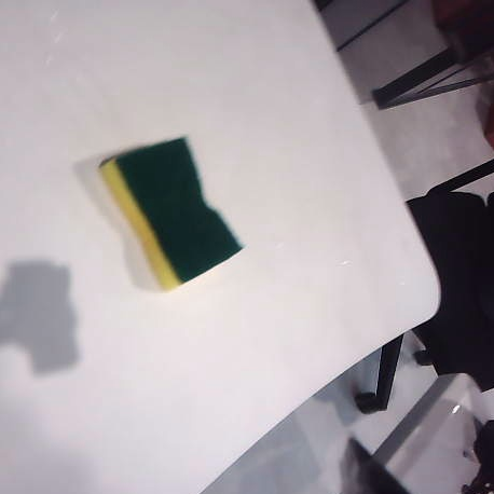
(1) I want to know the distance between the gripper fingertips and the sponge near (167, 210).
Solution: around 279 millimeters
